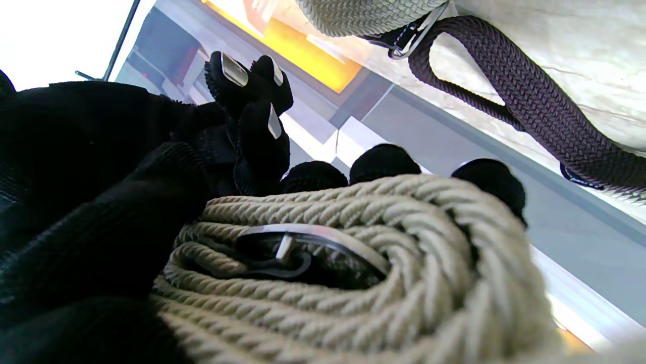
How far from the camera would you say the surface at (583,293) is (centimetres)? 29.3 centimetres.
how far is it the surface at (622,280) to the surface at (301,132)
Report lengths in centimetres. 47.1 centimetres.
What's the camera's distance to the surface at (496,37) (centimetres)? 17.4 centimetres.
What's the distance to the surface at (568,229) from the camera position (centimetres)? 31.4 centimetres.
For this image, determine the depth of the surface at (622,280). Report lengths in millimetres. 283 millimetres.
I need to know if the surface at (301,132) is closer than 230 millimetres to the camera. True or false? False.
